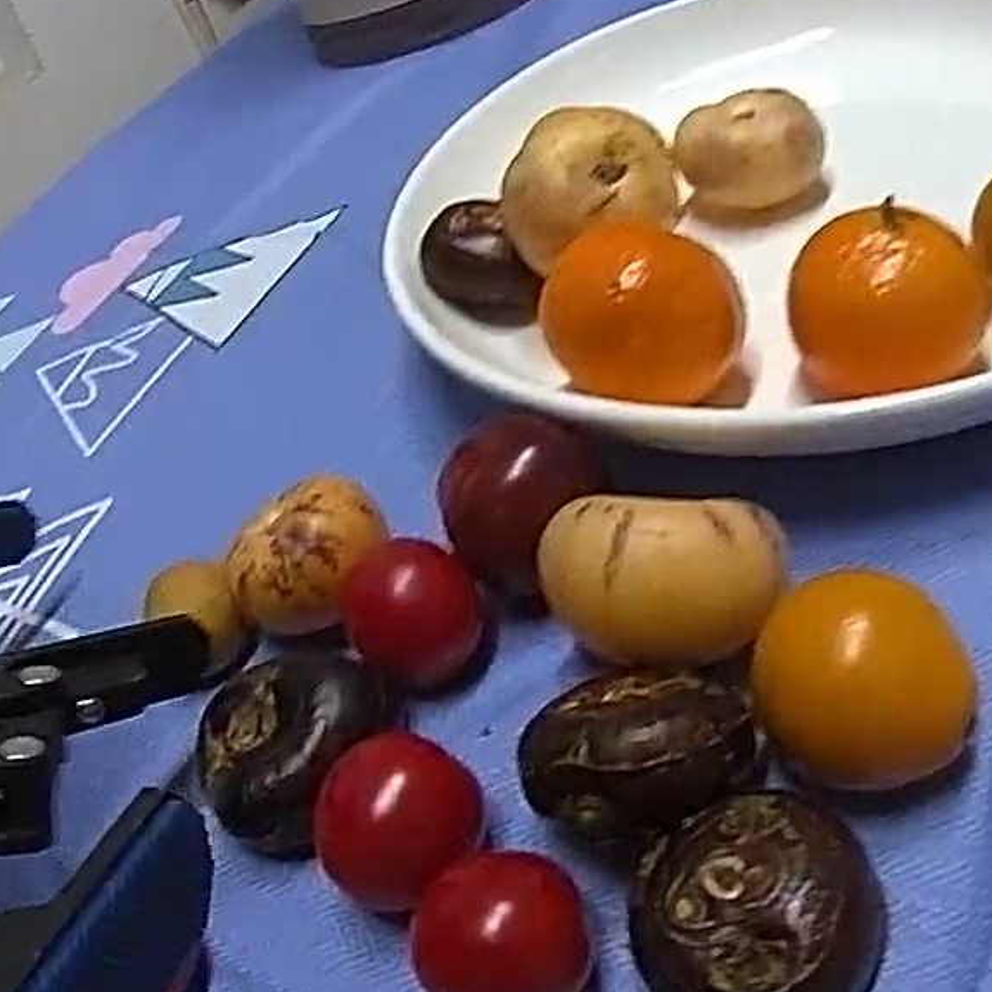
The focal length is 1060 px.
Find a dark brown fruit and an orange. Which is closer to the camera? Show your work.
Dark brown fruit: at (757, 915), depth ≈ 15.0 cm
Orange: at (642, 313), depth ≈ 22.9 cm
Compare the depths: 15.0 < 22.9
Closer to the camera: dark brown fruit
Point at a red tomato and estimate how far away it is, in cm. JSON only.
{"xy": [498, 946], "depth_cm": 15.4}
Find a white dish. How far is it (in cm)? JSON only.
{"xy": [930, 71], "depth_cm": 35.0}
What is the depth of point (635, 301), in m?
0.23
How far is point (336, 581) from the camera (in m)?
0.23
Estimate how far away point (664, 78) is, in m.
0.38
